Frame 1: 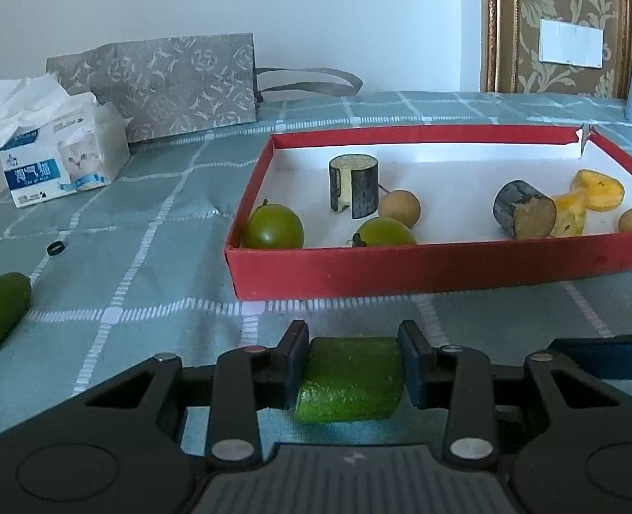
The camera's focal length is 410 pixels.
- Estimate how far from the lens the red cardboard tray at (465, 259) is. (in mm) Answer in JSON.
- {"value_mm": 199}
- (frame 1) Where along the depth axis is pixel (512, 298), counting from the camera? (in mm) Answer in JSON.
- {"value_mm": 204}
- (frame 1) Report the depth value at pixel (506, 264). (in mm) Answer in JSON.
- {"value_mm": 200}
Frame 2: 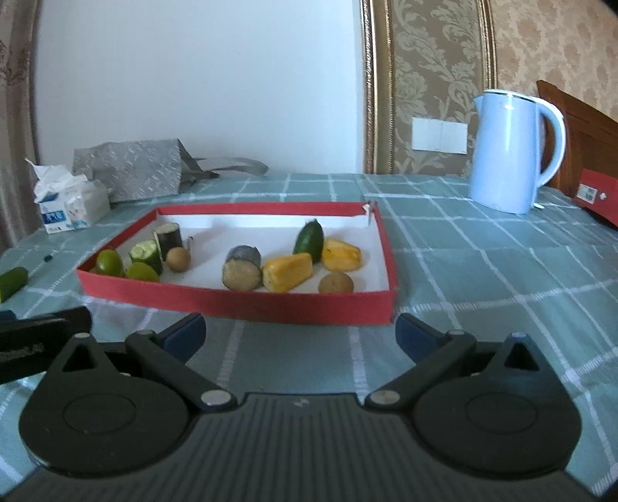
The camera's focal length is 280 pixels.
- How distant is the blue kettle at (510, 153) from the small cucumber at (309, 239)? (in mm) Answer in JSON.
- {"value_mm": 437}
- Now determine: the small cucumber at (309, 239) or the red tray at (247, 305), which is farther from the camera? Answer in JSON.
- {"value": "small cucumber"}
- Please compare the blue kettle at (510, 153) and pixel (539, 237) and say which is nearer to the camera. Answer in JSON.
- {"value": "pixel (539, 237)"}
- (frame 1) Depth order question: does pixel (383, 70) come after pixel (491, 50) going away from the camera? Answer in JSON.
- {"value": true}
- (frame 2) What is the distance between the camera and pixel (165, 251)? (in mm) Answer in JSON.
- {"value_mm": 310}
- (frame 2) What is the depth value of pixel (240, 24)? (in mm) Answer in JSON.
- {"value_mm": 645}
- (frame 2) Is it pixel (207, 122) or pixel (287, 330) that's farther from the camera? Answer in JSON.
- {"value": "pixel (207, 122)"}
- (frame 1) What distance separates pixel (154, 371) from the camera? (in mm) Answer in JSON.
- {"value_mm": 90}
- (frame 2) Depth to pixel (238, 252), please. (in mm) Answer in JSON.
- {"value_mm": 263}
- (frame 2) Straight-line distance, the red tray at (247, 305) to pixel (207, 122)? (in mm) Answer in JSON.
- {"value_mm": 734}
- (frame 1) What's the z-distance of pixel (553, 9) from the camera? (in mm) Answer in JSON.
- {"value_mm": 600}
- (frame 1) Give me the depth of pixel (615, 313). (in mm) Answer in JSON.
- {"value_mm": 180}
